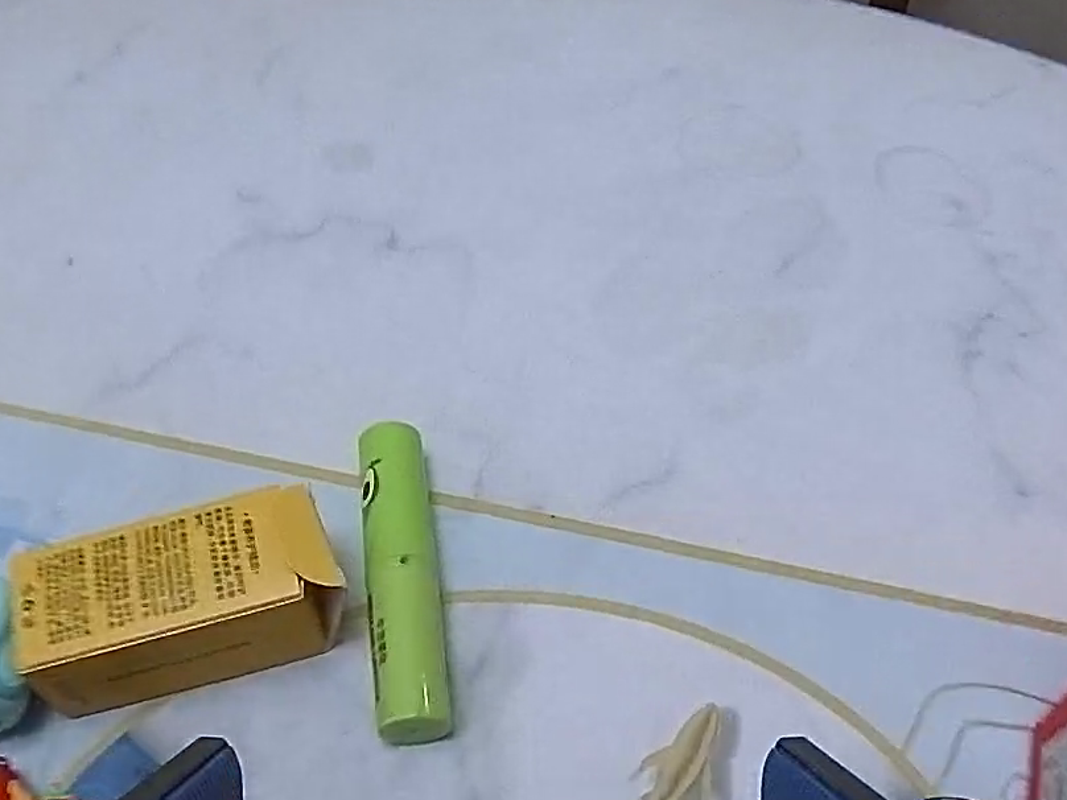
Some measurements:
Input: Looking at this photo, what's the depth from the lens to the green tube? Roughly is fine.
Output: 9 inches.
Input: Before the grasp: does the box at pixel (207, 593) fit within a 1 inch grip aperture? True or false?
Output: False.
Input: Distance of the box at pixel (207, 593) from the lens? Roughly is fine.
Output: 8 inches.
